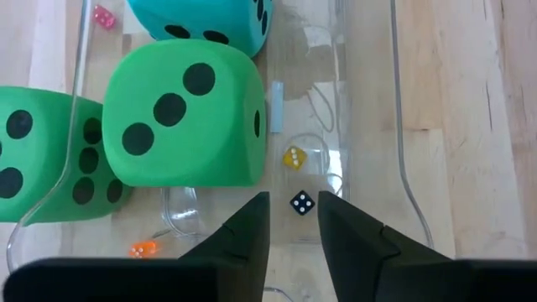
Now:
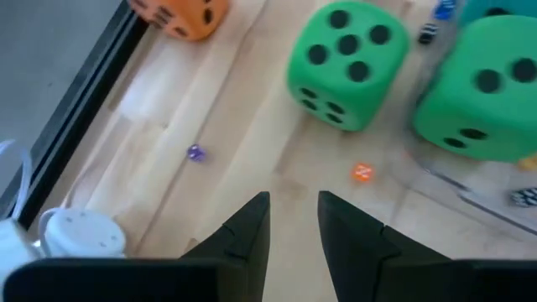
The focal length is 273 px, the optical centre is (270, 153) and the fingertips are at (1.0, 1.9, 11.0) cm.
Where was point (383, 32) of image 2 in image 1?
[22, 119]
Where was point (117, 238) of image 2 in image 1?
out of view
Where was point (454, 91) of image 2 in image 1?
[113, 169]
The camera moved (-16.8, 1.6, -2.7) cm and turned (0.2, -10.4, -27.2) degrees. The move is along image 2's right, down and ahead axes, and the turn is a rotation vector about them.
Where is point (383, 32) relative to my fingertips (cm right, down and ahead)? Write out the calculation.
In image 1: (22, 119)
Lens distortion: small
Corrected for the turn = (22, 119) rotated by (-0.2, 10.4, 27.2) degrees = (135, 38)
Disparity in x = 135 - 383 = -248 px
Pixels from centre = 135 - 270 = -135 px
Depth = (focal length * move right - pixels from centre * move ahead) / disparity = (273 * (-16.8) - (-135) * (-2.7)) / (-248) = (-4586.4 - 364.5) / (-248) = -4950.9 / (-248) = 20.0 cm
Right of the camera = (x - centre x) * depth / focal length = (383 - 270) * 20.0 / 273 = 8.3 cm
Down from the camera = (y - centre y) * depth / focal length = (32 - 153) * 20.0 / 273 = -8.9 cm
Offset = (right, down, depth) - fingertips = (8.3, -8.9, 20.0) - (1.0, 1.9, 11.0) = (7.3, -10.8, 9.0) cm
Is that point where the fingertips would close? no
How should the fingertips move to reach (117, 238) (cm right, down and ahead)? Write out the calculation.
In image 1: out of view, so can't triangulate
Estimated depth ≈ 26.9 cm
Right of the camera ≈ -15.3 cm
Down from the camera ≈ 8.5 cm
Offset = (right, down, depth) - fingertips = (-15.3, 8.5, 26.9) - (1.0, 1.9, 11.0) = (-16.3, 6.6, 15.9) cm
Is that point where the fingertips would close? no
